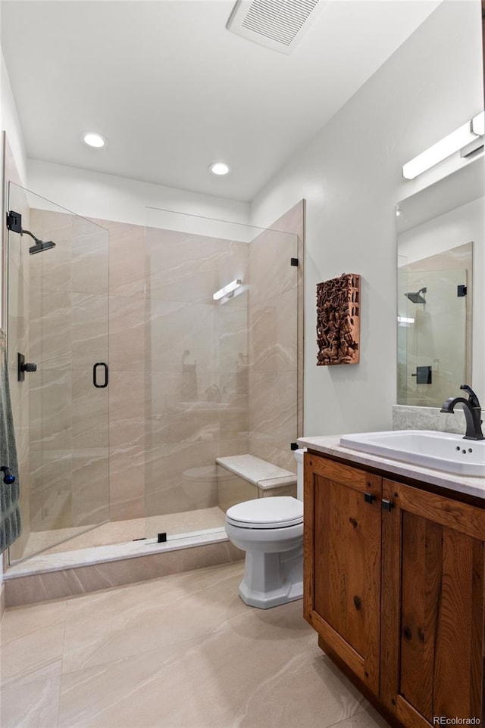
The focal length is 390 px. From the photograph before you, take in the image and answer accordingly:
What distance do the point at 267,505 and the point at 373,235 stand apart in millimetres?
1545

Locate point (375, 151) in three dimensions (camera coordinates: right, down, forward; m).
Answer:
(0.70, -1.11, 2.02)

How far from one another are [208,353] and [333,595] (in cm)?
173

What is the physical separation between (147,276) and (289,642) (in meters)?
2.22

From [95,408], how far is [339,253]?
201cm

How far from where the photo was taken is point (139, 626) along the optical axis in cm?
178

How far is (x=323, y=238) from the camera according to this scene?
249cm

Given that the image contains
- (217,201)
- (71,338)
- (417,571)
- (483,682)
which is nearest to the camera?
(483,682)

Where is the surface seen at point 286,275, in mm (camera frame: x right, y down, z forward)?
(325, -647, 2836)

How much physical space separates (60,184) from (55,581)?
2.67 metres

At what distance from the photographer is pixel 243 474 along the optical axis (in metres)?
2.68

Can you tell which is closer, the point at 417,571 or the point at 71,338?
the point at 417,571

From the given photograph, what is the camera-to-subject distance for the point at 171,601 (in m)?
1.98

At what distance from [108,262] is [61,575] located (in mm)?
2115

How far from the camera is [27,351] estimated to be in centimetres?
236

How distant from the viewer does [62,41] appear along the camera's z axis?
1839mm

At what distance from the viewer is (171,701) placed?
136 centimetres

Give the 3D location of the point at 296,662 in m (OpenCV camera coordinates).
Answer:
(0.22, 1.20, 1.55)

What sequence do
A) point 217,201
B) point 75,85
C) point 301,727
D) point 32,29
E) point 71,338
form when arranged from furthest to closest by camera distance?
point 217,201
point 71,338
point 75,85
point 32,29
point 301,727

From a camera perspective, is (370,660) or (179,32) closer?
(370,660)

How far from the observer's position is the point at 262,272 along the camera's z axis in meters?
2.94

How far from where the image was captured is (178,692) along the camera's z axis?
1400 millimetres

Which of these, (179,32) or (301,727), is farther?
(179,32)
